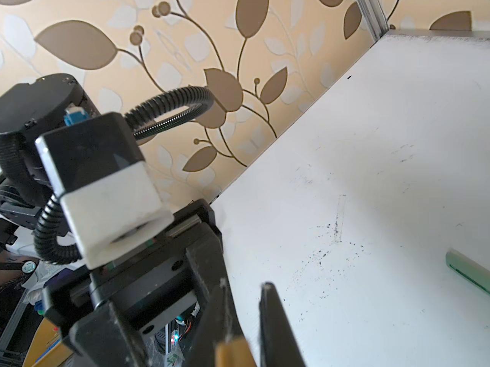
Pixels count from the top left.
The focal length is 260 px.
end effector lateral offset to the pale green cap: 26cm to the right
